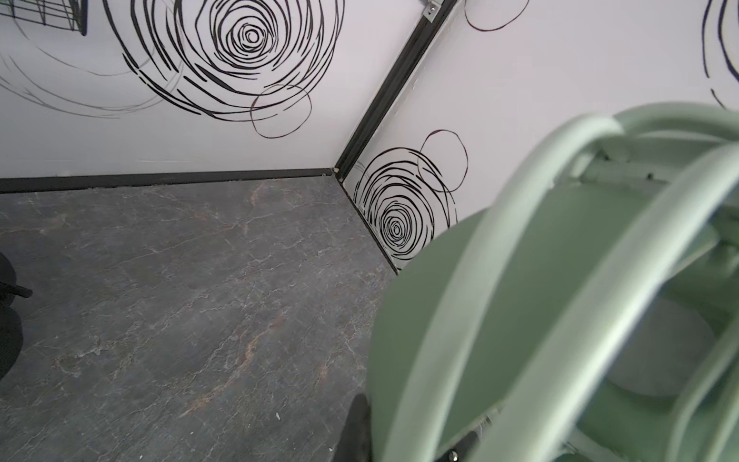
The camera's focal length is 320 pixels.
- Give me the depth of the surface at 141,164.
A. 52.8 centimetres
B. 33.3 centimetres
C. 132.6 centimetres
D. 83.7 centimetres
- A
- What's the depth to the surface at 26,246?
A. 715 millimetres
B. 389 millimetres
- B
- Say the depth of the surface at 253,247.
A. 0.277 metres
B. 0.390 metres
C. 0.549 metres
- C
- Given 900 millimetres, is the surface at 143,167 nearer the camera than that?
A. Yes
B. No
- A
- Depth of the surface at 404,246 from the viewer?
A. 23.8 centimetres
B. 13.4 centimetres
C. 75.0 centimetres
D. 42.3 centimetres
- C
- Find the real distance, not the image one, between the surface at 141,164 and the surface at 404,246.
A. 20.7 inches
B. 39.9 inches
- A
